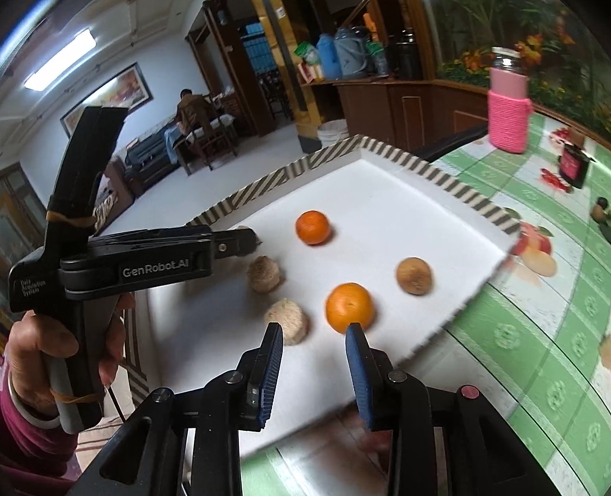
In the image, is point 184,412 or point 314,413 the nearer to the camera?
point 184,412

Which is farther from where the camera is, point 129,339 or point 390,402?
point 129,339

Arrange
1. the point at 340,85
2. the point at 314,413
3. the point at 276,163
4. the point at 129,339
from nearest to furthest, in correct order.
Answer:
the point at 314,413, the point at 129,339, the point at 340,85, the point at 276,163

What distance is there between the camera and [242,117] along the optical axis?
3.357 metres

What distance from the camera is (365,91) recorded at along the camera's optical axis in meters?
1.208

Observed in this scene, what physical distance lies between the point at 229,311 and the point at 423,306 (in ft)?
0.518

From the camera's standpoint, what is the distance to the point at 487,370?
4.48 inches

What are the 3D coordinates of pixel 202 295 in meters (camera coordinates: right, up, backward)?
(-0.100, -0.044, -0.218)

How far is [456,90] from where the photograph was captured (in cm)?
87.3

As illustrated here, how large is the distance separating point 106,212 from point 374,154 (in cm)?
469.2

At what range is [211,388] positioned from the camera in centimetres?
6.5

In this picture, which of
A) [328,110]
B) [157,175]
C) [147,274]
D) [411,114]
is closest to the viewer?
[147,274]

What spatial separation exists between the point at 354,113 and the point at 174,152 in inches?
109.88

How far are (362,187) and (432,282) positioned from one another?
142 millimetres

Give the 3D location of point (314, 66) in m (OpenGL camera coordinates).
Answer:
(0.055, 1.352, -1.441)

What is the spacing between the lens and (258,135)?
135.50 inches

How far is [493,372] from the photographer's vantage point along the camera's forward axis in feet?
0.363

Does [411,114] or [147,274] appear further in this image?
[411,114]

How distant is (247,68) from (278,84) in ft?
2.995

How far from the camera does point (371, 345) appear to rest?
0.151m

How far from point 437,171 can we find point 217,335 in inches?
10.05

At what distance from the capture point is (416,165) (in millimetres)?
231

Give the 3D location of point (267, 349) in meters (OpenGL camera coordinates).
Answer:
(-0.015, -0.041, -0.091)
